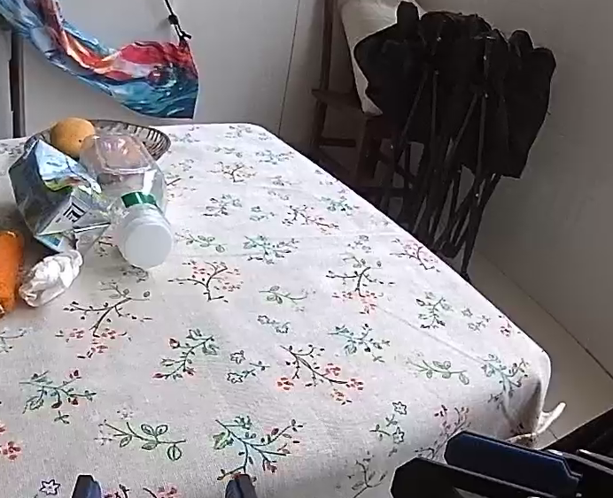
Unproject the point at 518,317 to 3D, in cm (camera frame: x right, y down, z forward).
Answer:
(56.8, 15.4, 136.5)

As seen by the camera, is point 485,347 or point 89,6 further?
point 89,6

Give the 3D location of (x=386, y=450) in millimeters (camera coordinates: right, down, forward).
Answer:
(49, 110, 291)

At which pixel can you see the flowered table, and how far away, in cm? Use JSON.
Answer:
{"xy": [206, 347], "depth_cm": 32.3}

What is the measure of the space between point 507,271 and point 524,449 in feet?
4.625

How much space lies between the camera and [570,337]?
135.2 cm

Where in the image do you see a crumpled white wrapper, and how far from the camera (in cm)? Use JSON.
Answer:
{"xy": [51, 278], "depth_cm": 32.2}

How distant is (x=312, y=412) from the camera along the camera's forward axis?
11.43 inches

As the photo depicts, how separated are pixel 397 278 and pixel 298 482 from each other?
0.735 ft

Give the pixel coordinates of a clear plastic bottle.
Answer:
[140, 214]

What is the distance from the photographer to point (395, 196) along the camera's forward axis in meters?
1.632

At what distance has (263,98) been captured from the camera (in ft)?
5.373

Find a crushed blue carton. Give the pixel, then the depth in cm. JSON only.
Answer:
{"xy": [56, 196], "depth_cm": 36.3}

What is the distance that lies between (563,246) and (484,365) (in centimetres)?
115.0

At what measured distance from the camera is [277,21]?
1529mm

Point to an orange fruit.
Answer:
(73, 136)

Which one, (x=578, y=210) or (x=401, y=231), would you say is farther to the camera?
(x=578, y=210)

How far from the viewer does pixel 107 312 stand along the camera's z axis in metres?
0.330

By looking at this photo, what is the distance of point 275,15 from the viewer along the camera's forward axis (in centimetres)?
151.5

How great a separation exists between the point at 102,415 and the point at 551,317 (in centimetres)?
140.0

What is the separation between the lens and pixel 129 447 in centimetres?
23.9

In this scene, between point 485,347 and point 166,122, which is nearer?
point 485,347
